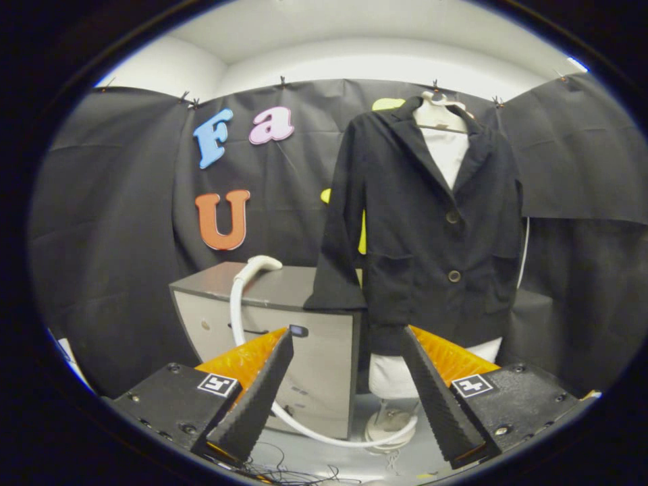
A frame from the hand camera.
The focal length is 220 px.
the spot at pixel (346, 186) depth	460 millimeters
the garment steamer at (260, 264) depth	602 millimeters
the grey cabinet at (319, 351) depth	439 millimeters
